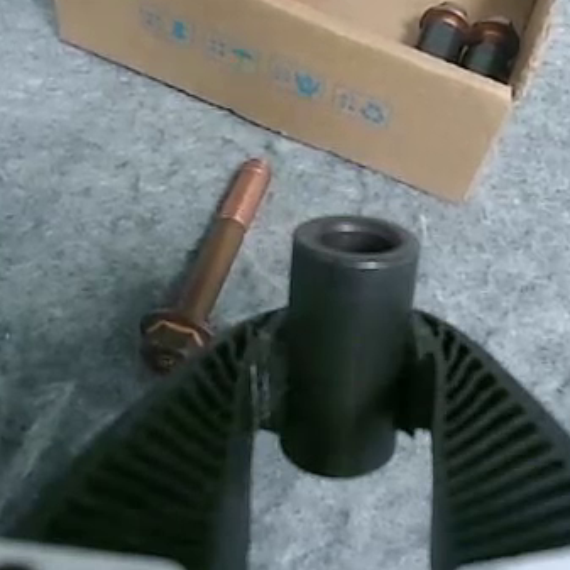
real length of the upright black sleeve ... 41 millimeters
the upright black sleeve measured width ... 20 millimeters
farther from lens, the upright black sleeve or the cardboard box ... the cardboard box
